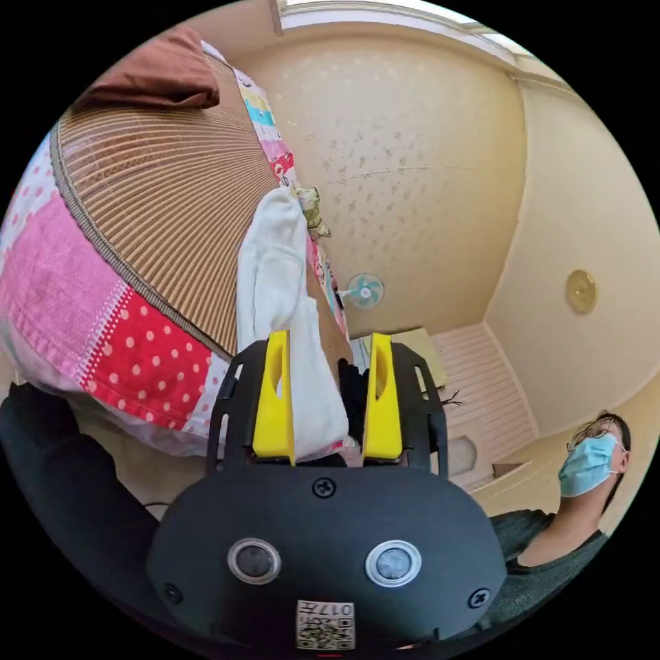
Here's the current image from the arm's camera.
What's the range from the camera to the spot at 265,489?
[A] 6 in
[B] 10 in
[C] 2 in
[D] 3 in
Answer:
C
What's the camera depth reading for the spot at 291,478?
[A] 2 in
[B] 3 in
Answer:
A
Distance, the spot at 357,384 to the spot at 265,489?
[A] 39 in
[B] 11 in
[C] 21 in
Answer:
A
Which one is closer to the lens, the spot at 357,384 or the spot at 271,489, in this image?
[A] the spot at 357,384
[B] the spot at 271,489
Answer:
B
